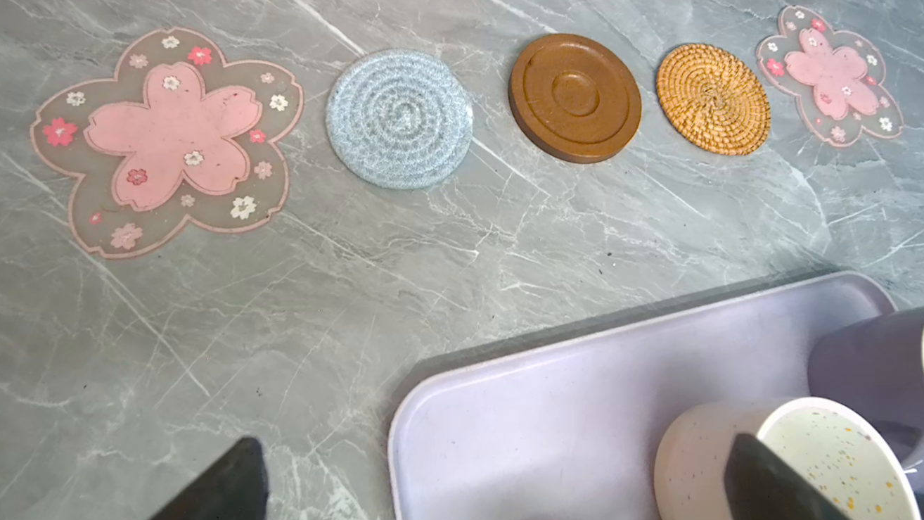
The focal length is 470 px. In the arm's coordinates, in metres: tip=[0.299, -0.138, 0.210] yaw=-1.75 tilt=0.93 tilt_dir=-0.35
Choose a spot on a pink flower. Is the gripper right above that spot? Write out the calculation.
Pink flower: at (169, 137)
Going straight down, the gripper lands at: (417, 449)
Offset right in the picture ≈ -0.169 m
Offset up in the picture ≈ 0.171 m
Picture right, in the arm's axes = (cos(yaw), sin(yaw)) = (cos(-1.75), sin(-1.75)) = (-0.178, -0.984)
Picture up, in the arm's axes = (-sin(yaw), cos(yaw)) = (0.984, -0.178)
Move = offset right · picture right + offset up · picture up = -0.169 · (-0.178, -0.984) + 0.171 · (0.984, -0.178) = (0.198, 0.136) m
Target = tip + move = (0.299, -0.138) + (0.198, 0.136) = (0.497, -0.002) m
Distance to move = √(0.198² + 0.136²) = 0.240 m
Lined up (within 0.02 m)? 0.240 ≥ 0.02, so no
